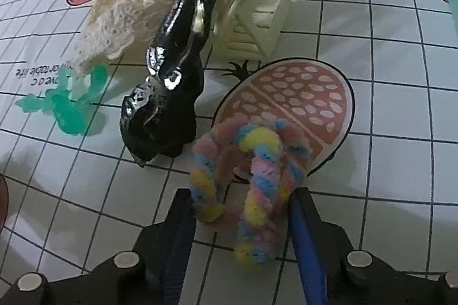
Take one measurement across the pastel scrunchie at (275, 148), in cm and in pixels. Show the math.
Real size: about 3.6 cm
Edge pixels: (194, 162), (286, 201)
Size in the image = sqrt((286 - 194)^2 + (201 - 162)^2) = 100 px
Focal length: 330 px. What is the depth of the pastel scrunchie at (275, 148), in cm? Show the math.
Depth = focal length * real size / size in the image = 330 * 3.6 / 100 = 11.9 cm
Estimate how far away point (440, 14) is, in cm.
16.9
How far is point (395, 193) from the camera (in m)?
0.124
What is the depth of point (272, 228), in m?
0.111
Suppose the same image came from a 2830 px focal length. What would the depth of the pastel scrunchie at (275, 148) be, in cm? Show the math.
Depth = focal length * real size / size in the image = 2830 * 3.6 / 100 = 101.9 cm
